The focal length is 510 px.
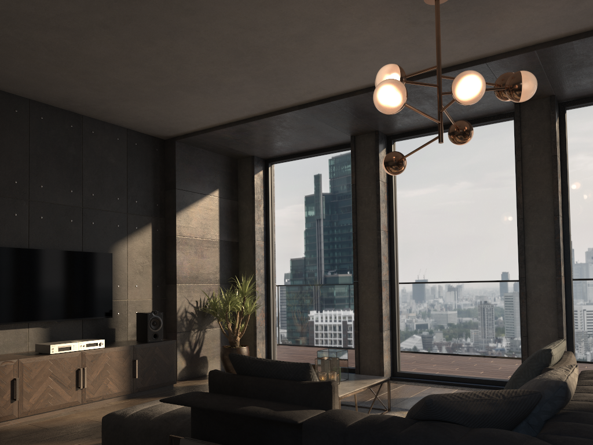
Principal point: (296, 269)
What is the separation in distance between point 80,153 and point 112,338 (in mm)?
2062

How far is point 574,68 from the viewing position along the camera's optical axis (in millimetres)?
4466

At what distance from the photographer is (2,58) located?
422 cm

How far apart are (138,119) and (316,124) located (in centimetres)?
202

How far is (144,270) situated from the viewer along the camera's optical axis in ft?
20.4

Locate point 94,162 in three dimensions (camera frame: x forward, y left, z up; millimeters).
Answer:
(5684, 2249, 1187)

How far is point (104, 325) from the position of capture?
5.72 m

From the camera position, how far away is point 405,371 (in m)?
6.21

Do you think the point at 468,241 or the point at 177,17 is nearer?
the point at 177,17

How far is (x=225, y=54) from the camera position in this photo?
13.8 ft

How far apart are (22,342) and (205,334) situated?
2330 millimetres

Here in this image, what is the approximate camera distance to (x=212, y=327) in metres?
6.87

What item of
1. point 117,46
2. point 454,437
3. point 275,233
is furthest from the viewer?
point 275,233

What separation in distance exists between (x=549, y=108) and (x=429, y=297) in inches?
92.8

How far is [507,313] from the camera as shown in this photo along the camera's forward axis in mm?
5574

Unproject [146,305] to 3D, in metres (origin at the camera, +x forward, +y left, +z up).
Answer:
(6.21, 1.83, -0.44)

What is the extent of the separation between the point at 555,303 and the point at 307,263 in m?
3.14

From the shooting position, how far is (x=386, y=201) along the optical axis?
6.28 m

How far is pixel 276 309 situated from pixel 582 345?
3835 millimetres

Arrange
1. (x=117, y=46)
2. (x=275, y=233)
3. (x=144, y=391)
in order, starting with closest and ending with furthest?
(x=117, y=46), (x=144, y=391), (x=275, y=233)

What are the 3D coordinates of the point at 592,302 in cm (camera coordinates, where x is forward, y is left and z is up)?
(513, -297, -33)

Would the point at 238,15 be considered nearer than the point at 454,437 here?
No

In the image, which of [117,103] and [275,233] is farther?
[275,233]
